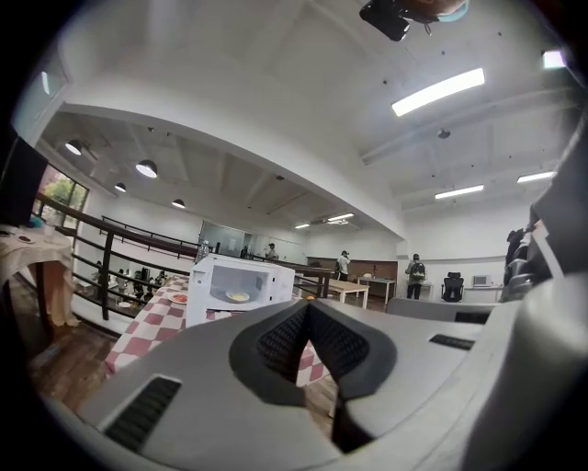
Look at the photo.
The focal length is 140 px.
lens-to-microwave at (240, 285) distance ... 0.78 meters
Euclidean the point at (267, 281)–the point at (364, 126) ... 2.87 meters
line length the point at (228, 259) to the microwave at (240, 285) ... 0.28 meters
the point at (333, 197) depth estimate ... 2.18 meters
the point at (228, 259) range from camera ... 0.58 meters
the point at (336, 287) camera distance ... 2.06 meters
